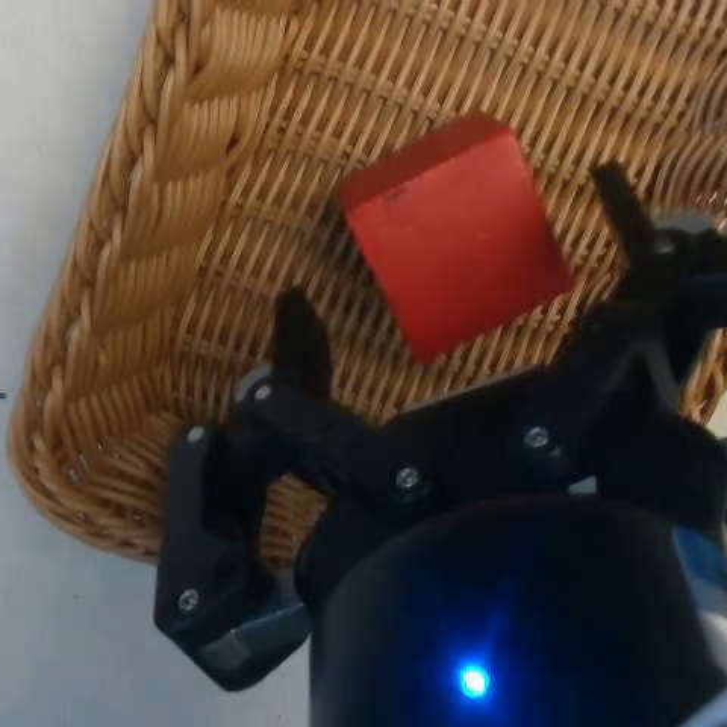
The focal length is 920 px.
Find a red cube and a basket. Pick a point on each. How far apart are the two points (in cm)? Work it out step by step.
Red cube: pixel (456, 230), depth: about 25.5 cm
Basket: pixel (118, 288), depth: about 26.8 cm
Difference across the image: about 9.8 cm
Depth difference = 26.8 - 25.5 = 1.3 cm
Straight-line distance = sqrt(difference across the image^2 + depth difference^2) = sqrt(9.8^2 + 1.3^2) = 9.9 cm
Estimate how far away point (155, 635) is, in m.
0.373
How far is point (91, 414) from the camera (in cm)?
28.7
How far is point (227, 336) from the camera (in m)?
0.315
